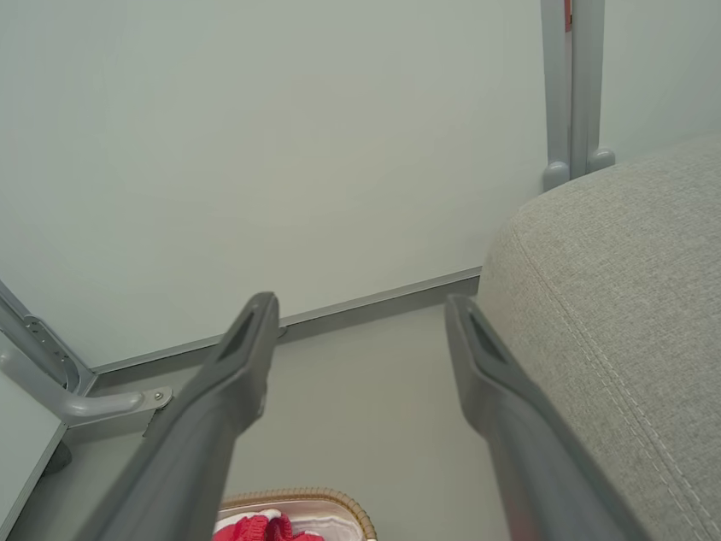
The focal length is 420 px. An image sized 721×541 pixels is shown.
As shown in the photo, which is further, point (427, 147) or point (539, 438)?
point (427, 147)

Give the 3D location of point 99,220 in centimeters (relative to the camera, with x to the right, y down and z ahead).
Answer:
(-42.8, -8.2, 66.6)

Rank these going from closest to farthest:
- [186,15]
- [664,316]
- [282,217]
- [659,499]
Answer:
[659,499] → [664,316] → [186,15] → [282,217]

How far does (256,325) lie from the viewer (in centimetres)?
9.6

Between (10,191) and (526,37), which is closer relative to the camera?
(526,37)

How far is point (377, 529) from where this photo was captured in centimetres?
52.4

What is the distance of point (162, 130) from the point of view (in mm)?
596

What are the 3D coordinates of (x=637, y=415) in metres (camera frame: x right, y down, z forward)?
(0.148, 0.078, 0.225)

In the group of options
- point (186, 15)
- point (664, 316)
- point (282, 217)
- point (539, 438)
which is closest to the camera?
point (539, 438)

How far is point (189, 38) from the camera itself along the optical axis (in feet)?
1.75

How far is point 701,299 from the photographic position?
242 mm

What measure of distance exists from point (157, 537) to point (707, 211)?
36.6cm

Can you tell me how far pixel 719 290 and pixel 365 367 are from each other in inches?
22.38

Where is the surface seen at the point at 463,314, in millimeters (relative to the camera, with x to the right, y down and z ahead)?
(24, 10, 100)

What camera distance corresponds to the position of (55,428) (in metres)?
0.71

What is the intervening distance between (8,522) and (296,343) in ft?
1.75

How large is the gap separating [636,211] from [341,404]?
20.56 inches

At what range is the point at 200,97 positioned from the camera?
1.888 ft

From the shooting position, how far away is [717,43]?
0.57 meters

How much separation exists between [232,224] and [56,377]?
481mm

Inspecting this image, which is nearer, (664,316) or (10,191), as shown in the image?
(664,316)

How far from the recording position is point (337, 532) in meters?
0.43

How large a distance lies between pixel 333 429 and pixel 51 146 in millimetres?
608
